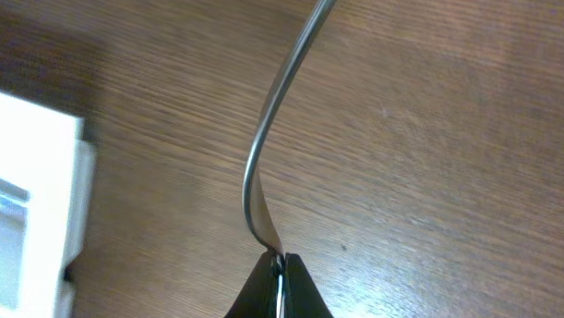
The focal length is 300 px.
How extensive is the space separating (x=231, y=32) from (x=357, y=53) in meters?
0.07

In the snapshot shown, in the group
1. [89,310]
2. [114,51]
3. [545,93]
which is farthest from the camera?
[89,310]

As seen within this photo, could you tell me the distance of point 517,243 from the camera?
0.17 metres

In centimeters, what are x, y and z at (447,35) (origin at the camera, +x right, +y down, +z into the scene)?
(8.5, -6.4, 15.4)

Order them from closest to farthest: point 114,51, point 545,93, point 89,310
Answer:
1. point 545,93
2. point 114,51
3. point 89,310

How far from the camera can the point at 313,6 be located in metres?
0.16

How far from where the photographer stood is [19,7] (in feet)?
0.60

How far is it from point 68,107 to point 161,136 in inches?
2.60

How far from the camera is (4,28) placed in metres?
0.19

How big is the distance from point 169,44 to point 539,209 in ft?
0.74

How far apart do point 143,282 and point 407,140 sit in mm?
193

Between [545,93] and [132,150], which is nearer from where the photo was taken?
[545,93]

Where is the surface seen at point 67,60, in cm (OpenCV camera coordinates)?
(-13.5, -6.2, 18.5)

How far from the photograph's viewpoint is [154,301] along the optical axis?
204 millimetres

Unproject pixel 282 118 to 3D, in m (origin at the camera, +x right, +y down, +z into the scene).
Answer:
(0.000, -0.023, 0.172)

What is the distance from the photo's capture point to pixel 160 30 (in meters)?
0.17

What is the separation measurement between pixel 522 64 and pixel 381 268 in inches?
5.18

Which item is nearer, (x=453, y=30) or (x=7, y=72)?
(x=453, y=30)

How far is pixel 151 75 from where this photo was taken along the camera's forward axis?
0.18 metres

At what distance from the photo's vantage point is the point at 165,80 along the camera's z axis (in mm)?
178

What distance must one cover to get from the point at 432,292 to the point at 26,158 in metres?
0.27

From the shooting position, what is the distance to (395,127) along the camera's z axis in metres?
0.16
